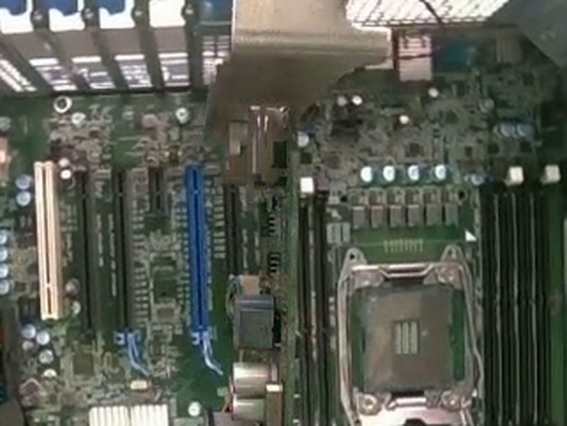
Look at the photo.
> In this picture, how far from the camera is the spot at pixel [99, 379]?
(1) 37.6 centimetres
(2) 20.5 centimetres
(1) 37.6 centimetres
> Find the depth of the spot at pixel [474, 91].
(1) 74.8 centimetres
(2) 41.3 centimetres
(2) 41.3 centimetres
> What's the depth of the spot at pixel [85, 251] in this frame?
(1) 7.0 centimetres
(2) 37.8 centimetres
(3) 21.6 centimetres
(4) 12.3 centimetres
(2) 37.8 centimetres
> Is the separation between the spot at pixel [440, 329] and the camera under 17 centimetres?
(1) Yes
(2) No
(2) No
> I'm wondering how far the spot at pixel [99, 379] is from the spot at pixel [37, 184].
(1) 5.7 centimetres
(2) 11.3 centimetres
(2) 11.3 centimetres
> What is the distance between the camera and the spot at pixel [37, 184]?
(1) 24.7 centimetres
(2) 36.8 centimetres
(2) 36.8 centimetres
